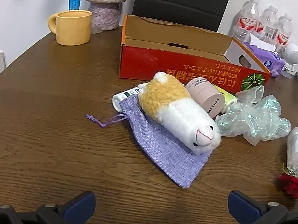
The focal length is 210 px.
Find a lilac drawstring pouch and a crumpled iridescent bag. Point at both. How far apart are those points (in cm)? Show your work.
Lilac drawstring pouch: at (164, 145), depth ≈ 26.2 cm
Crumpled iridescent bag: at (256, 123), depth ≈ 30.3 cm
Offset across the image ≈ 14.8 cm
Depth offset = 30.3 - 26.2 = 4.1 cm
Total distance = sqrt(offset across the image^2 + depth offset^2) = sqrt(14.8^2 + 4.1^2) = 15.4 cm
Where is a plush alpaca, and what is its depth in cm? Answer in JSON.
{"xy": [180, 114], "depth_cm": 24.6}
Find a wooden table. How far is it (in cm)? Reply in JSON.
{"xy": [23, 148], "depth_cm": 23.3}
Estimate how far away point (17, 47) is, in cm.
67.5
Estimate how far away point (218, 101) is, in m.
0.328
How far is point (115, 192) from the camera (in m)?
0.226
